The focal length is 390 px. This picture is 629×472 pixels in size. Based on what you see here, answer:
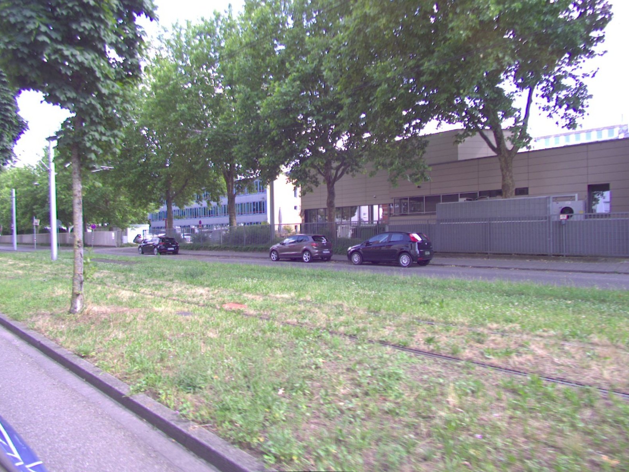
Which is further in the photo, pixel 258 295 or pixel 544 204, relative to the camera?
pixel 544 204

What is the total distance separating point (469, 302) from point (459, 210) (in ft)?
42.4

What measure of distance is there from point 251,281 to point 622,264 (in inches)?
544

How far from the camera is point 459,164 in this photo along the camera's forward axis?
22.2 metres

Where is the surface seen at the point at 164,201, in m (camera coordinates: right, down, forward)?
(-17.63, -3.91, 45.99)

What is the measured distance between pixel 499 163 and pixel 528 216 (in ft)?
15.5

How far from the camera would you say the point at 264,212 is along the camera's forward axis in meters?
61.3

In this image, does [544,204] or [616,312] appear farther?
[544,204]

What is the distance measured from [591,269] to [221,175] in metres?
30.2

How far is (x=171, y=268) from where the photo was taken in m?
17.0

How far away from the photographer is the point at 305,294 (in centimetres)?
874

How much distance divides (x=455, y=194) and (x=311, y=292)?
16.3 meters

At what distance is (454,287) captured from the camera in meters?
9.75

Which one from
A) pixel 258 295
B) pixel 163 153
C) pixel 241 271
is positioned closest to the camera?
pixel 258 295

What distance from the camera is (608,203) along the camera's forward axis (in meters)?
20.4

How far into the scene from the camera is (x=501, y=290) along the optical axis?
9.02 metres

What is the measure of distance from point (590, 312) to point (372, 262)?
11.8m

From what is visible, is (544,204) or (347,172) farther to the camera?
(347,172)

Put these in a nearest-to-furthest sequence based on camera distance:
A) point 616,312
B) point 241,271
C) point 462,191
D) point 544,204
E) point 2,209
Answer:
point 616,312, point 241,271, point 544,204, point 462,191, point 2,209

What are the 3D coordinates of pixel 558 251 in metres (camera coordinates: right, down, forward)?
(10.25, 0.66, 16.55)

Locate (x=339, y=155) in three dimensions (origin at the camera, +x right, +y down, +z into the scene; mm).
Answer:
(1537, -4803, 24103)

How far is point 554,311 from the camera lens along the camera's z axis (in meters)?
6.60

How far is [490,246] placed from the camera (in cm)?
1831
